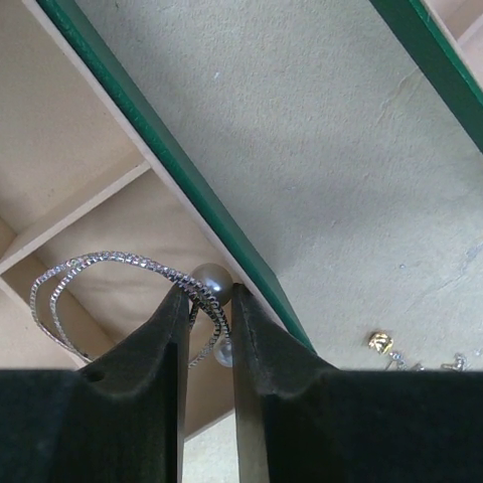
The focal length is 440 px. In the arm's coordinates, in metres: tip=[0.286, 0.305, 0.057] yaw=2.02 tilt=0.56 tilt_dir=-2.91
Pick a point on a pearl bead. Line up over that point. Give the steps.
Pearl bead: at (211, 274)
Where the gripper would land: (199, 253)
Error right in the image ≈ 0.000 m
Error up in the image ≈ 0.008 m (as if seen from straight overhead; perspective puts the point's pixel below the landing spot)
Image right, in the arm's axes = (cos(yaw), sin(yaw)) = (cos(2.02), sin(2.02)) = (-0.434, 0.901)
Image up, in the arm's axes = (-sin(yaw), cos(yaw)) = (-0.901, -0.434)
Move = error right × image right + error up × image up = 0.000 × (-0.434, 0.901) + 0.008 × (-0.901, -0.434) = (-0.007, -0.003) m
Target = tip + move = (0.286, 0.305) + (-0.007, -0.003) = (0.279, 0.302) m
Distance to move = √((-0.007)² + (-0.003)²) = 0.008 m
Already lined up (within 0.02 m)? 0.008 < 0.02, so yes
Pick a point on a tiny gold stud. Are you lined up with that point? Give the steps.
Tiny gold stud: at (380, 342)
Where the gripper would land: (199, 253)
Error right in the image ≈ 0.094 m
Error up in the image ≈ -0.058 m
Image right, in the arm's axes = (cos(yaw), sin(yaw)) = (cos(2.02), sin(2.02)) = (-0.434, 0.901)
Image up, in the arm's axes = (-sin(yaw), cos(yaw)) = (-0.901, -0.434)
Move = error right × image right + error up × image up = 0.094 × (-0.434, 0.901) + (-0.058) × (-0.901, -0.434) = (0.011, 0.110) m
Target = tip + move = (0.286, 0.305) + (0.011, 0.110) = (0.297, 0.415) m
Distance to move = √(0.011² + 0.110²) = 0.111 m
Lined up (within 0.02 m)? 0.111 ≥ 0.02, so no
